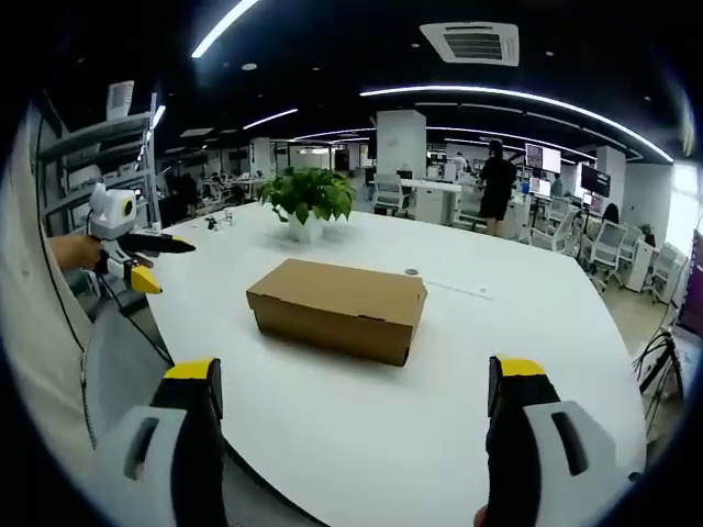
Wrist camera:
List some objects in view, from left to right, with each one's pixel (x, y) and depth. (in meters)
green potted plant: [304, 199]; 0.789 m
brown cardboard box: [350, 311]; 0.342 m
white office chair: [388, 193]; 3.450 m
white office chair: [467, 209]; 2.940 m
computer monitor: [538, 187]; 2.357 m

